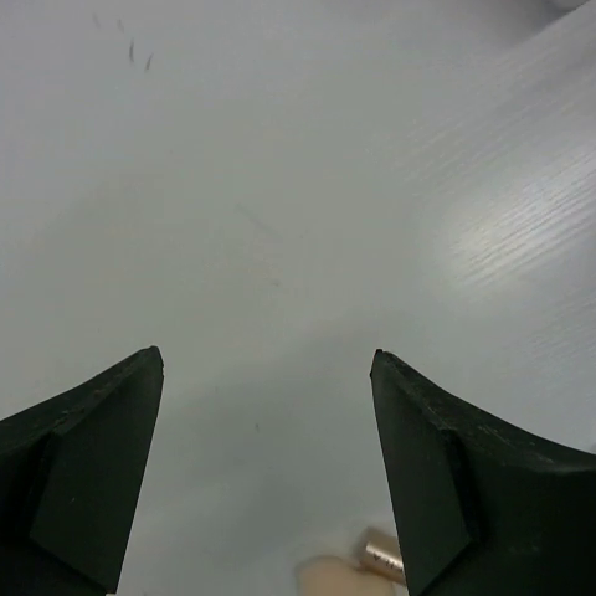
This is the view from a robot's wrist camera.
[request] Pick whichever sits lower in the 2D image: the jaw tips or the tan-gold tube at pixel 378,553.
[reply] the tan-gold tube at pixel 378,553
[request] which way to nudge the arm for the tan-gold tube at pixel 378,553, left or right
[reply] right
